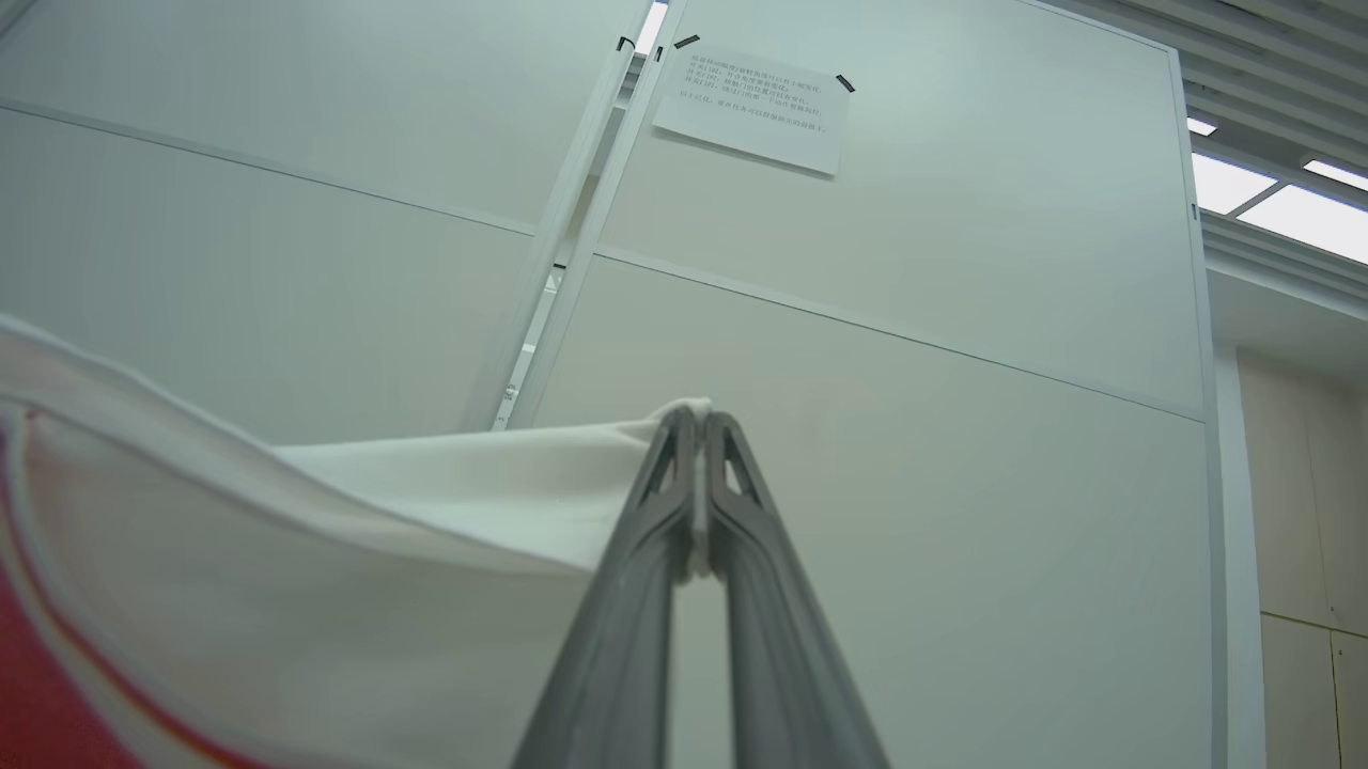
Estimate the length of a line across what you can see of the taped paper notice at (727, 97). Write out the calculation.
Actual span ≈ 33.3 cm
Endpoints: (664, 81), (843, 129)
Span in pixels = sqrt((843 - 664)^2 + (129 - 81)^2) = 185 px
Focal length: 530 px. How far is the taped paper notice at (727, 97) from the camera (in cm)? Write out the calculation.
Distance = focal length * actual span / span in pixels = 530 * 33.3 / 185 = 95.4 cm
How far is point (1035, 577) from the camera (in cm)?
73.1
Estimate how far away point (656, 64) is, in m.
0.94
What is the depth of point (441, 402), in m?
0.71
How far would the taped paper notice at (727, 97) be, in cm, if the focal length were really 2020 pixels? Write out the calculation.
Distance = focal length * actual span / span in pixels = 2020 * 33.3 / 185 = 363.6 cm
